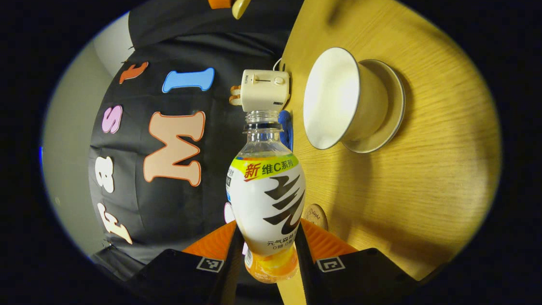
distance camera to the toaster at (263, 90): 17.2 in
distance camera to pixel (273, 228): 3.5 in
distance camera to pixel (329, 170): 8.0 in
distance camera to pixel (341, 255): 2.4 in
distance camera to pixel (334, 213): 6.8 in
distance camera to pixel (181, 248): 21.6 in
